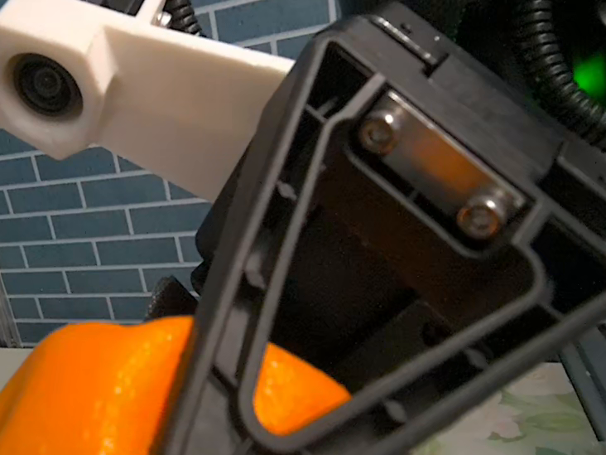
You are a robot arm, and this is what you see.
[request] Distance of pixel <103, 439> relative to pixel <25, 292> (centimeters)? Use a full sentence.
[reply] Going straight from pixel <25, 292> to pixel <103, 439> covers 81.9 cm.
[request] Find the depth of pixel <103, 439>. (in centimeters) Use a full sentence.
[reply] The camera is separated from pixel <103, 439> by 6.3 cm.
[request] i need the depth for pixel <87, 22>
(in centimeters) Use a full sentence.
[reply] The depth of pixel <87, 22> is 11.4 cm.
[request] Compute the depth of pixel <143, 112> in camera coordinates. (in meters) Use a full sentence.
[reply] The depth of pixel <143, 112> is 0.130 m.
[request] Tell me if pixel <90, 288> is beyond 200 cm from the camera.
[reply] no
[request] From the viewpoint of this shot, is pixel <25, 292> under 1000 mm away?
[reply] yes
